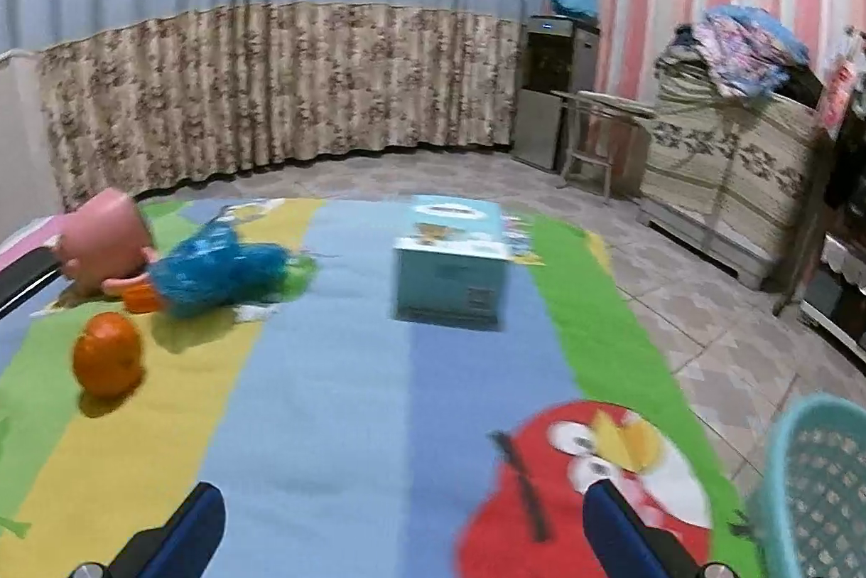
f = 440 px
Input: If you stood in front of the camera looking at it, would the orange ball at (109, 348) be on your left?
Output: no
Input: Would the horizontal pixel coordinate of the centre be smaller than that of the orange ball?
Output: no
